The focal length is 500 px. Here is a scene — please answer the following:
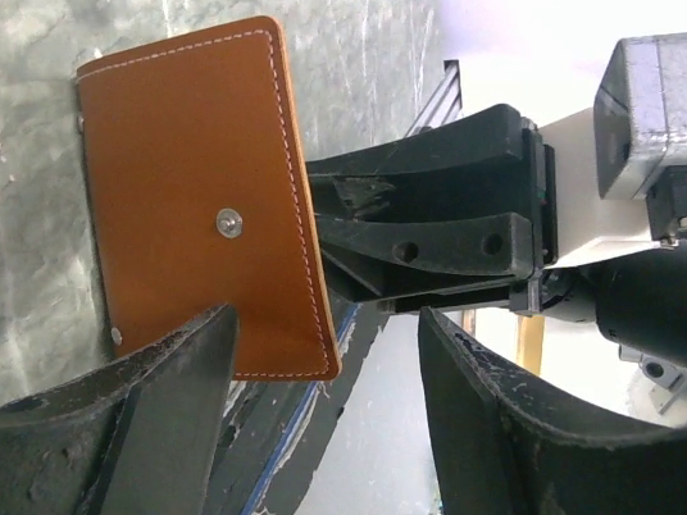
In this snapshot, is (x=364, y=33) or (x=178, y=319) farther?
(x=364, y=33)

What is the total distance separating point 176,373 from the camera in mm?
97

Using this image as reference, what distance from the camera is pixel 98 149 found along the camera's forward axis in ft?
0.53

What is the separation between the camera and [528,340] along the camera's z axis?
944 mm

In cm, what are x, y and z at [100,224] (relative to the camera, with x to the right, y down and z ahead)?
(-8.2, -1.1, 16.9)

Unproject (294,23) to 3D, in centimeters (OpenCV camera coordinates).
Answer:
(-2.9, -13.6, 29.1)

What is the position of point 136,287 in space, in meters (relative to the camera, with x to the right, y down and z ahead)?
(-0.070, 0.010, 0.169)

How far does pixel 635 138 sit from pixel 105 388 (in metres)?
0.15

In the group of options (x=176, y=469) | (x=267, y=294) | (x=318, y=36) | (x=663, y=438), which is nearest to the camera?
(x=663, y=438)

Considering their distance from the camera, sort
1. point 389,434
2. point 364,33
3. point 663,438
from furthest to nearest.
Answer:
point 389,434
point 364,33
point 663,438

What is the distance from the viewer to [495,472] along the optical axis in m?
0.07

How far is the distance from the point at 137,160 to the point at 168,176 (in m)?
0.01

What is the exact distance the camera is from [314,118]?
1.053 ft

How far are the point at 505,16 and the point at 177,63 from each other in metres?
0.60

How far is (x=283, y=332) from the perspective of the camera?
6.10 inches

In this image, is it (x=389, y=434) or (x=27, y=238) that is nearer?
(x=27, y=238)

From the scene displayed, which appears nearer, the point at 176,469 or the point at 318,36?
the point at 176,469

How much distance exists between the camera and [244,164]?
0.15 metres

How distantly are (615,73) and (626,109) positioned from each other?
0.054ft

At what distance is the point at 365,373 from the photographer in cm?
42.0

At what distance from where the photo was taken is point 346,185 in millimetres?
212

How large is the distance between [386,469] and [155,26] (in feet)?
1.43

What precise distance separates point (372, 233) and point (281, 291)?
0.06 m
